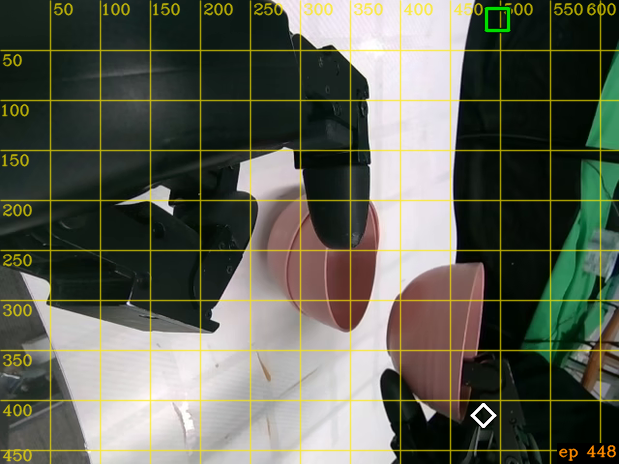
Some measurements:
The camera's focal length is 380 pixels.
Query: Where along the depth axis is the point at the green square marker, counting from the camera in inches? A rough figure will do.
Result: approx. 30 inches
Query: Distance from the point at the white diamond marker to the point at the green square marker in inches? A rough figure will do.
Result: approx. 32 inches
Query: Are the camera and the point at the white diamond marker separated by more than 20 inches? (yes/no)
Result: no
